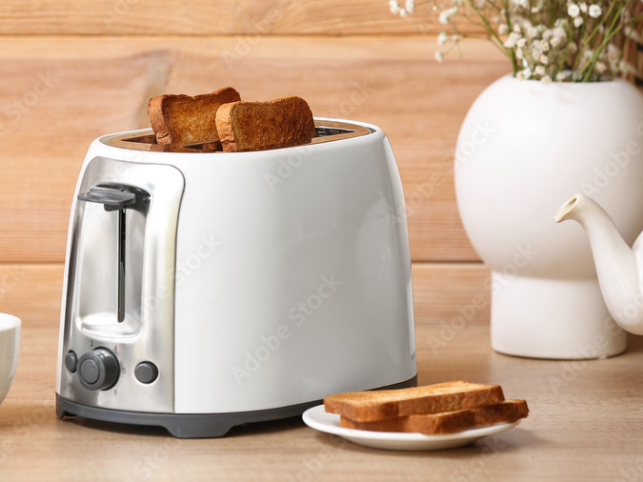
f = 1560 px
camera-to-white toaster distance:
916 mm
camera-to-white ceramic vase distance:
1098 mm
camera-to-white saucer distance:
900 mm
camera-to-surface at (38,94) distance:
1243 mm
